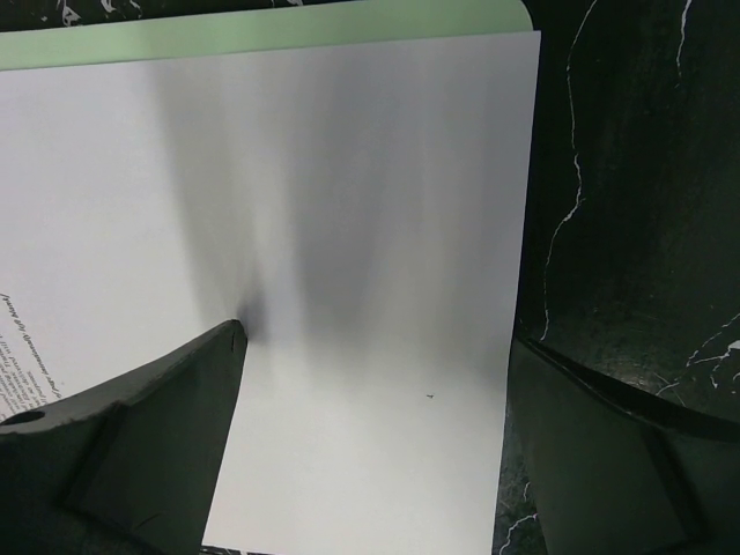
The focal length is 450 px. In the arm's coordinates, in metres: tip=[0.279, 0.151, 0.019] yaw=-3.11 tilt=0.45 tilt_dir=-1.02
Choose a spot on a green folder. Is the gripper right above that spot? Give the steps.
Green folder: pixel (374, 20)
Spot straight below the gripper: (373, 331)
Offset right in the image ≈ 0.002 m
Offset up in the image ≈ 0.092 m
Image right, in the arm's axes = (cos(yaw), sin(yaw)) = (cos(-3.11), sin(-3.11)) = (-1.000, -0.032)
Image up, in the arm's axes = (-sin(yaw), cos(yaw)) = (0.032, -1.000)
Move = offset right * image right + offset up * image up = 0.002 * (-1.000, -0.032) + 0.092 * (0.032, -1.000) = (0.001, -0.092) m
Target = tip + move = (0.279, 0.151) + (0.001, -0.092) = (0.280, 0.059) m
Distance to move = sqrt(0.001^2 + (-0.092)^2) = 0.092 m
Lined up (within 0.02 m)? 0.092 >= 0.02, so no
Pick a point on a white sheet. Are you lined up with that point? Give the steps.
White sheet: pixel (322, 195)
Spot straight below the gripper: (373, 331)
Offset right in the image ≈ -0.015 m
Offset up in the image ≈ 0.046 m
Image right, in the arm's axes = (cos(yaw), sin(yaw)) = (cos(-3.11), sin(-3.11)) = (-1.000, -0.032)
Image up, in the arm's axes = (-sin(yaw), cos(yaw)) = (0.032, -1.000)
Move = offset right * image right + offset up * image up = -0.015 * (-1.000, -0.032) + 0.046 * (0.032, -1.000) = (0.016, -0.046) m
Target = tip + move = (0.279, 0.151) + (0.016, -0.046) = (0.295, 0.105) m
Distance to move = sqrt(0.016^2 + (-0.046)^2) = 0.049 m
Lined up (within 0.02 m)? 0.049 >= 0.02, so no
